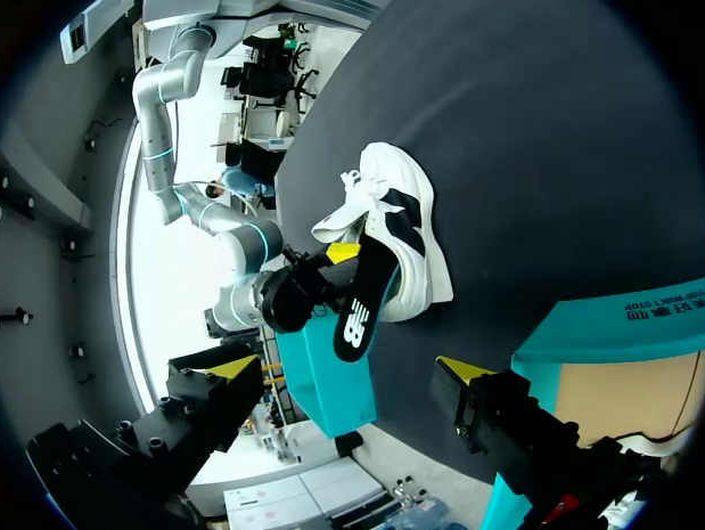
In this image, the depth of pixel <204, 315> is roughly 2.4 meters.
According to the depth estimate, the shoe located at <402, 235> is 0.3 meters from the camera.
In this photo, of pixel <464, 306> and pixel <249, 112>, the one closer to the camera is pixel <464, 306>.
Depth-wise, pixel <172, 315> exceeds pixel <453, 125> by 2.2 meters.
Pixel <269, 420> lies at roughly 2.5 meters from the camera.
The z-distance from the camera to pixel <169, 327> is 2.4 meters.
